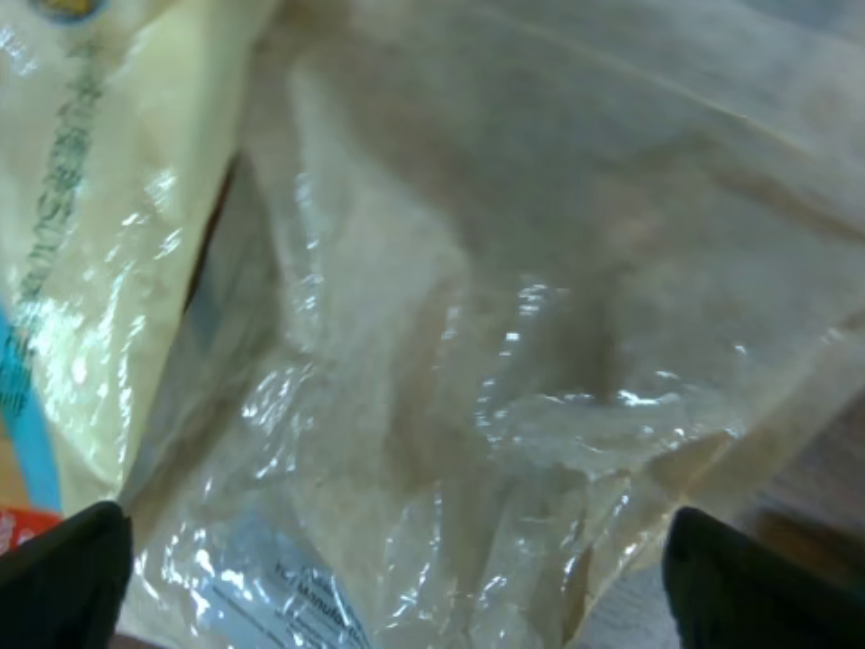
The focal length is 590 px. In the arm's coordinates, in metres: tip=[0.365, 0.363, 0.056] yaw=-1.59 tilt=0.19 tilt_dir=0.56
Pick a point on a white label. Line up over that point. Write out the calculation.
White label: pixel (274, 595)
Spot straight below the gripper: (410, 448)
Gap right in the image ≈ -0.034 m
Gap up in the image ≈ -0.046 m
Image right, in the arm's axes = (cos(yaw), sin(yaw)) = (cos(-1.59), sin(-1.59)) = (-0.019, -1.000)
Image up, in the arm's axes = (-sin(yaw), cos(yaw)) = (1.000, -0.019)
Move = gap right * image right + gap up * image up = -0.034 * (-0.019, -1.000) + (-0.046) * (1.000, -0.019) = (-0.045, 0.035) m
New position = tip + move = (0.365, 0.363) + (-0.045, 0.035) = (0.320, 0.398) m
Length of the move = sqrt((-0.045)^2 + 0.035^2) = 0.057 m
Lined up before the move (within 0.02 m)? 0.057 >= 0.02, so no
